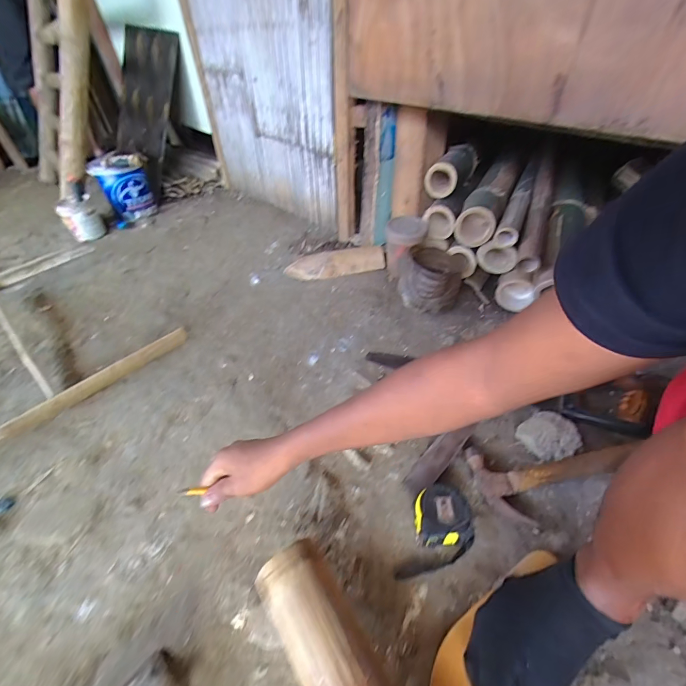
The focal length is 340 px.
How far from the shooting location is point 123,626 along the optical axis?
17.46 inches

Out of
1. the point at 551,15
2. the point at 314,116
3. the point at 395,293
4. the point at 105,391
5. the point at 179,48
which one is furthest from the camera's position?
the point at 179,48

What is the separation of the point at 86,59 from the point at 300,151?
32.15 inches

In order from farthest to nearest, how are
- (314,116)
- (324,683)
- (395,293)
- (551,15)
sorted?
(314,116) → (395,293) → (551,15) → (324,683)

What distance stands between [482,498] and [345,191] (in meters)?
0.91

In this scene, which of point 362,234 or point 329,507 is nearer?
point 329,507

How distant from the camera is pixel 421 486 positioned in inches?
21.61

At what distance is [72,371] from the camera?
76.8 cm

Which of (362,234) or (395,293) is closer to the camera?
(395,293)

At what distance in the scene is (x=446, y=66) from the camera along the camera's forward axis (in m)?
0.62

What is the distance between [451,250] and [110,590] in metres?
0.95

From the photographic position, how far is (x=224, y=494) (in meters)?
0.40

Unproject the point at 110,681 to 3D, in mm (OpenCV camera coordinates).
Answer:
(-279, 406, 404)

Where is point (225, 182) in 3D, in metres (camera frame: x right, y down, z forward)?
(-0.542, -0.737, 1.546)

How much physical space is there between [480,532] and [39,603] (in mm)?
625

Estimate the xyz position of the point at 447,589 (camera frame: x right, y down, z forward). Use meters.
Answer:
(0.140, 0.329, 0.448)

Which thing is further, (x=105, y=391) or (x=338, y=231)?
(x=338, y=231)

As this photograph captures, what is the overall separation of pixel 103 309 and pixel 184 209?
0.64m

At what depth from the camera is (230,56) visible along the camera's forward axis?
44.24 inches

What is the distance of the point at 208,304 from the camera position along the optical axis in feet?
3.03

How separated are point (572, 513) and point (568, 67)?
667 mm

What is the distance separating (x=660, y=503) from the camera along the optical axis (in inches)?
7.11

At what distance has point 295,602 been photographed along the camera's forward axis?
35.7 centimetres
